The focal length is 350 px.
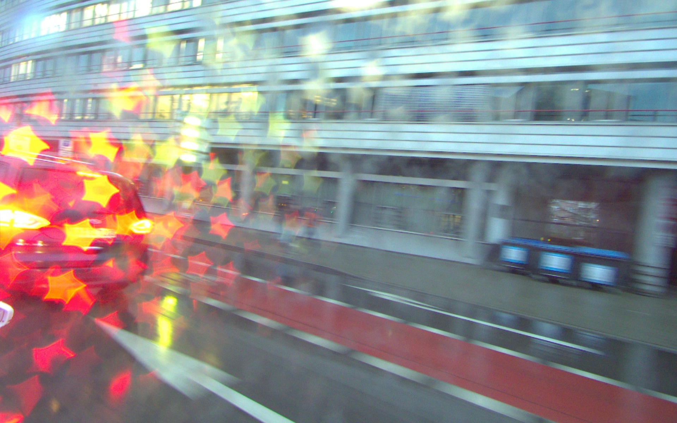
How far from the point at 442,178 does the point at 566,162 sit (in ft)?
15.6

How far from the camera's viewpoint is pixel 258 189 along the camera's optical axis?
66.1 ft

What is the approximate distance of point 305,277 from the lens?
15.1 meters

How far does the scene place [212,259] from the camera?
17.1 meters

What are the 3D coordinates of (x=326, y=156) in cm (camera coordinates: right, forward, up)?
(-70, 1809, 324)

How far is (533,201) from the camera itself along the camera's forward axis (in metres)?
17.8

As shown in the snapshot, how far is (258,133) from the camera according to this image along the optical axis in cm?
1823

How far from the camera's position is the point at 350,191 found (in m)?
16.8

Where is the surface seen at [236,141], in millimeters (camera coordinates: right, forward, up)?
(-5161, 17273, 3774)

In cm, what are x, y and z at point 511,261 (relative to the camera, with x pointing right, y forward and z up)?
(682, 1381, -154)

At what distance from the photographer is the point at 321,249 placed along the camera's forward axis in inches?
577

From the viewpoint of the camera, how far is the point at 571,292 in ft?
37.2

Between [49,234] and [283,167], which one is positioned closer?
[49,234]

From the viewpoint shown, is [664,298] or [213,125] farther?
[213,125]

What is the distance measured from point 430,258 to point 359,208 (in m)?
4.41

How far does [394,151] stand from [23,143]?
2679 cm

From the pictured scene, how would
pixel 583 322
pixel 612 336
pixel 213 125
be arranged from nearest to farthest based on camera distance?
pixel 612 336, pixel 583 322, pixel 213 125

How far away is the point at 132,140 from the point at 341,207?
9718mm

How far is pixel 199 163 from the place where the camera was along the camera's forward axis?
16.8 m

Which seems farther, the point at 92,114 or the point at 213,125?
the point at 92,114

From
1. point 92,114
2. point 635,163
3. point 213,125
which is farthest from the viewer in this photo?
point 92,114

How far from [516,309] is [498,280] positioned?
3.93 m

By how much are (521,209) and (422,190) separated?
5.00 metres
